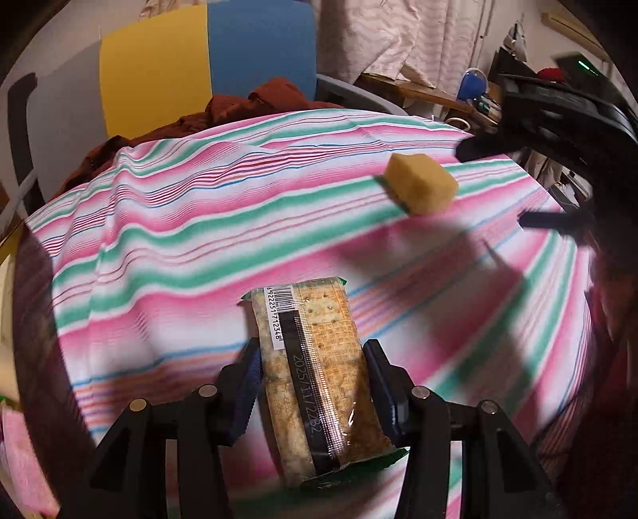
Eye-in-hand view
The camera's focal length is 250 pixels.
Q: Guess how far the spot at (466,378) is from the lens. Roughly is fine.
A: 12cm
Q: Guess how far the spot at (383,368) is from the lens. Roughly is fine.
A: 9cm
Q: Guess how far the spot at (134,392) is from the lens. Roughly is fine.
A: 10cm
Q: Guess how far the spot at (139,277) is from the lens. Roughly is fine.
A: 13cm
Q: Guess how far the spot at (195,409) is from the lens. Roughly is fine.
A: 6cm
